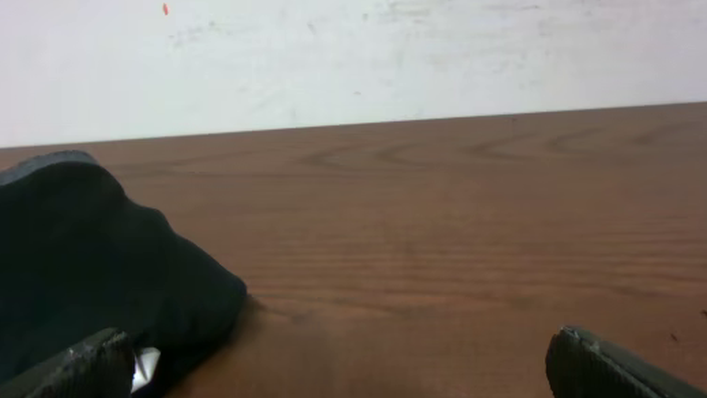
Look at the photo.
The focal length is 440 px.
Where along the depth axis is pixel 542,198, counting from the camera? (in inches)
Estimated at 17.2 in.
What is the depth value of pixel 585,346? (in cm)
The depth is 8.5 cm.
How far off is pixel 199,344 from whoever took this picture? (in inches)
Estimated at 10.5 in.
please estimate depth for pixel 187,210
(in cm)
44.9 cm.
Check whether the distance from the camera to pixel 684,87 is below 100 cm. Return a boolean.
True
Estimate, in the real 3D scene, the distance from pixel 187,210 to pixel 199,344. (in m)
0.213 m or so.
